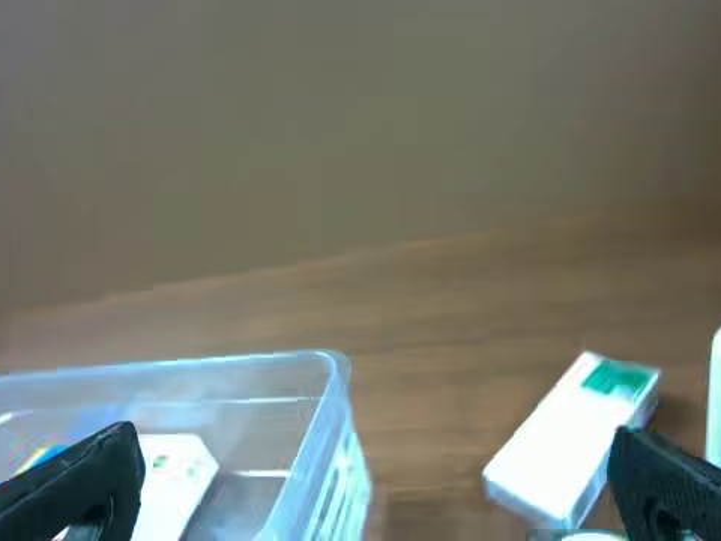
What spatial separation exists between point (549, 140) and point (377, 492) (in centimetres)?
43.0

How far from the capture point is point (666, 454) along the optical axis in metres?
0.076

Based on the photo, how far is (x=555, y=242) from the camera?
20.85 inches

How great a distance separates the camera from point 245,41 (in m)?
0.556

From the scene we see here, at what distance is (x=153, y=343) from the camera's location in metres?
0.594

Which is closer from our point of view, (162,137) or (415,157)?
(415,157)

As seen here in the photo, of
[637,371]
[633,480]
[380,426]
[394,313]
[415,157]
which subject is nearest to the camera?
[633,480]

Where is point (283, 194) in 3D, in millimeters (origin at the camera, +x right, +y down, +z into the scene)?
(-100, -99, 644)

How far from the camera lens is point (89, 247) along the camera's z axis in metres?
0.744

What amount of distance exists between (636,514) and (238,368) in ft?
0.843

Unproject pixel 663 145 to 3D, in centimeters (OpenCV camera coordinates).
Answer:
(34.3, -14.2, 52.8)

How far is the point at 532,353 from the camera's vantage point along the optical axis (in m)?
0.382

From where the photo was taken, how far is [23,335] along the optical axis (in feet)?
2.425

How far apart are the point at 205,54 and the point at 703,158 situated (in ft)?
1.917

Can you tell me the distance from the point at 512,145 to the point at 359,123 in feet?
0.597

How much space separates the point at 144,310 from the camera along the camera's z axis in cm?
69.4

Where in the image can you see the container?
[313,406]

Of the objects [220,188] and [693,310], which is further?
[220,188]
